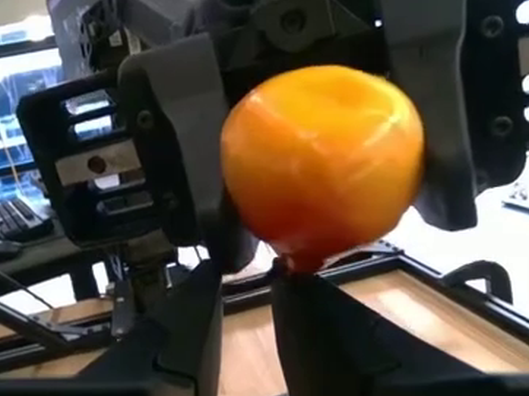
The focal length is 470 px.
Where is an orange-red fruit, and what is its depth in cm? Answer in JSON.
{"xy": [323, 127], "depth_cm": 6.3}
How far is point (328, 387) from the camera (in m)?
0.071
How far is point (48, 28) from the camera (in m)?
3.228
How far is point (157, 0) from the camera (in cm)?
39.1
